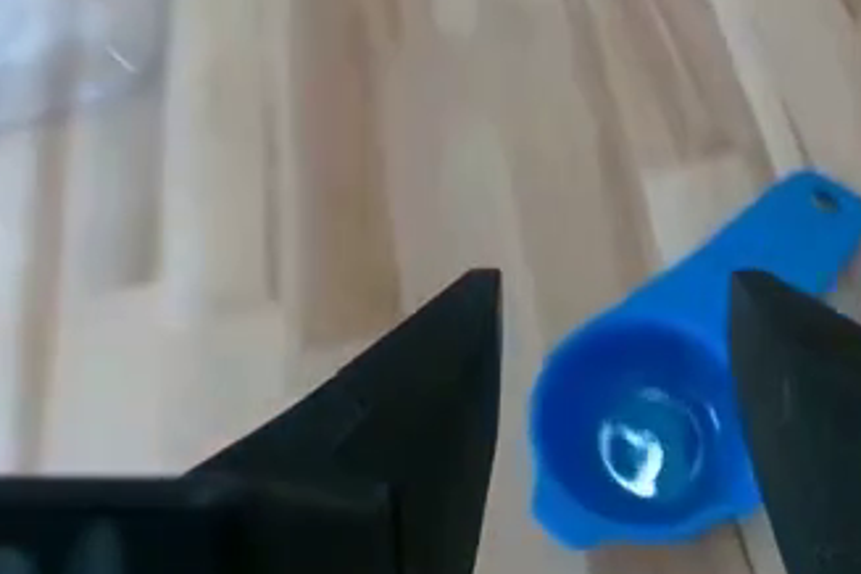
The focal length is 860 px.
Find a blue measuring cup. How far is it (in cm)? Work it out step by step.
Position in the image: (638, 454)
Edge pixels: (608, 541), (738, 216)
Size in the image = √((738 − 608)² + (541 − 216)²) = 350 px
Physical size ≈ 10.0 cm
Distance = focal length × physical size ÷ size in the image = 860 × 10.0 ÷ 350 = 24.6 cm
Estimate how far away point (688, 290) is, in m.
0.244
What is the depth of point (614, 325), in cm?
24.1
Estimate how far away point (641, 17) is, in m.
0.326
